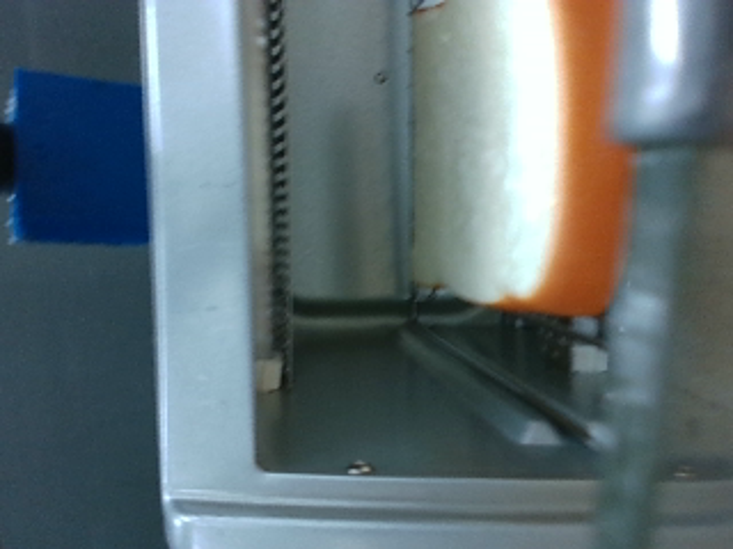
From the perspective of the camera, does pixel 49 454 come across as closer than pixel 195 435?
No

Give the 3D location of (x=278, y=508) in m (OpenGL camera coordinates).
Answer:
(-0.024, -0.057, -0.169)

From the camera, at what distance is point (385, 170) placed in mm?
391

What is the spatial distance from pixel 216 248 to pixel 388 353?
157 mm

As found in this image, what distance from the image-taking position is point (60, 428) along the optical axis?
1.881 ft

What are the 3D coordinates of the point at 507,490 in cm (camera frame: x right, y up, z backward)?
(3.1, -5.2, -16.9)

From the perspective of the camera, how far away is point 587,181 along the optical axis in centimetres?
15.5

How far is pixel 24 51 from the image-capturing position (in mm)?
491

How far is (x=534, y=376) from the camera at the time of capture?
0.26 m

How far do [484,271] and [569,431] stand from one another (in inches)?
2.04

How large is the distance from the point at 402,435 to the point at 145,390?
42.8 cm

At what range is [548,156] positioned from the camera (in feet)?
0.53

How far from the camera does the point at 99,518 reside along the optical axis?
61.0 cm

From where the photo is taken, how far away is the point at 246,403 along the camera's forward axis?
0.17 meters

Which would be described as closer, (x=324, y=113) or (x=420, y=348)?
(x=420, y=348)

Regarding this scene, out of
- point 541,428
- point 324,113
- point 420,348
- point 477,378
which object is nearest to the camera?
point 541,428

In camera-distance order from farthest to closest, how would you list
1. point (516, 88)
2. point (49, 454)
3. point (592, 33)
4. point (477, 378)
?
point (49, 454) → point (477, 378) → point (516, 88) → point (592, 33)

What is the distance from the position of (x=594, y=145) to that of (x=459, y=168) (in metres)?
0.07

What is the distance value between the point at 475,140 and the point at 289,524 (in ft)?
0.38

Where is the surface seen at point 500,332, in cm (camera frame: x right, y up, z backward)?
(6.0, -3.0, -34.6)

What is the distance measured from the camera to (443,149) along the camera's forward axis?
23.3cm

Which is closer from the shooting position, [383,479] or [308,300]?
[383,479]
